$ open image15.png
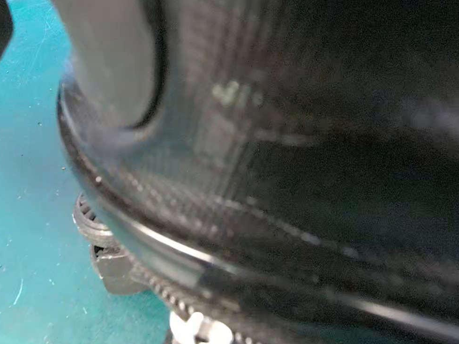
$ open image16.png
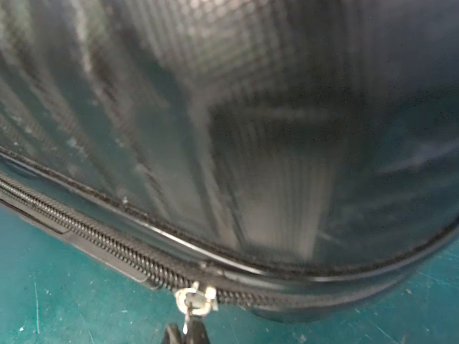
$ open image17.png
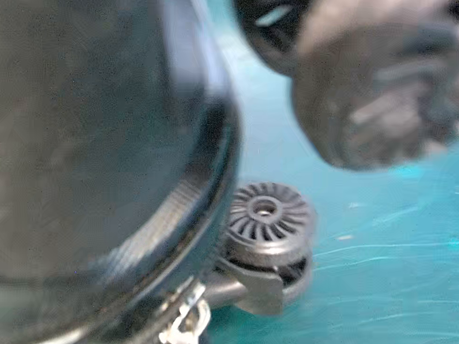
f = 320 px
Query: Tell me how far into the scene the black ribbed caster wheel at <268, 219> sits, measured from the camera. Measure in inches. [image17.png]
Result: Somewhere near 5.8 in.
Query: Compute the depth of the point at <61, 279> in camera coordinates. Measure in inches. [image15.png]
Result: Approximately 7.4 in.
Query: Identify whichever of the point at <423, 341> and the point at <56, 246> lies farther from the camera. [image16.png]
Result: The point at <56, 246> lies farther out.
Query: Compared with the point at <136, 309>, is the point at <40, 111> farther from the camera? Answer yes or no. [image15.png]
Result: yes
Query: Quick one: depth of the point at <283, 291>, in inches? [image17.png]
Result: About 6.0 in.
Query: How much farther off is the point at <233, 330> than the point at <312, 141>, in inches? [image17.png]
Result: It's 3.5 in deeper.
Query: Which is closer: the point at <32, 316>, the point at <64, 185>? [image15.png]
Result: The point at <32, 316> is nearer.
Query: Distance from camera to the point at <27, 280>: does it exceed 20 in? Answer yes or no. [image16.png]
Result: no
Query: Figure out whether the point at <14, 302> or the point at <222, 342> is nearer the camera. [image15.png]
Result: I'd say the point at <222, 342>.
